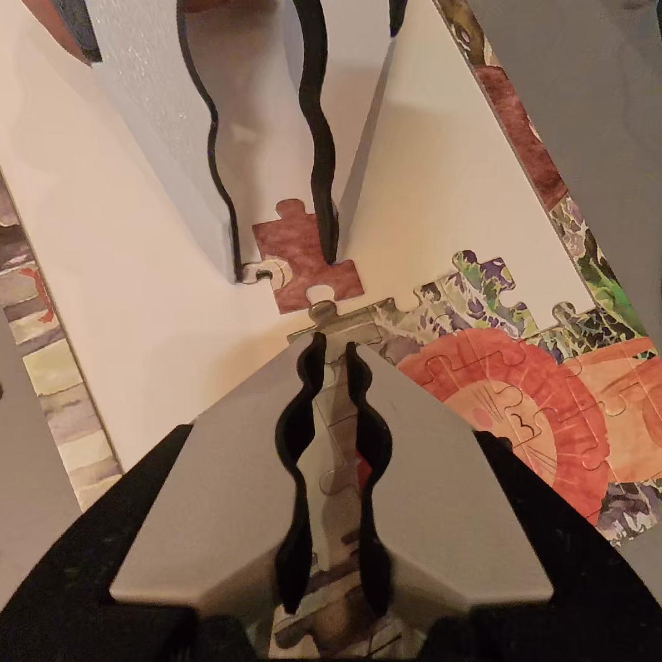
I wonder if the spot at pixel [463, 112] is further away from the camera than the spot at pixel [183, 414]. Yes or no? yes
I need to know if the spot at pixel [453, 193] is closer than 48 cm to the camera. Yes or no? yes
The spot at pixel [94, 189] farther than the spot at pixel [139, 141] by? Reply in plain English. Subtracting the depth of the spot at pixel [139, 141] from that of the spot at pixel [94, 189] gives 3.7 cm.
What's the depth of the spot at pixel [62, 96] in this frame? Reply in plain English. Looking through the camera, the spot at pixel [62, 96] is about 17.1 cm away.
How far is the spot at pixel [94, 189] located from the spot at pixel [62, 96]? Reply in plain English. distance from the spot at pixel [94, 189] to the spot at pixel [62, 96] is roughly 3.7 cm
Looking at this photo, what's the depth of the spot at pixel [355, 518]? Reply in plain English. The spot at pixel [355, 518] sits 14.0 cm from the camera.
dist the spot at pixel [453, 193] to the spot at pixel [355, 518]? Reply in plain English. The 3D distance between the spot at pixel [453, 193] and the spot at pixel [355, 518] comes to 13.5 cm.
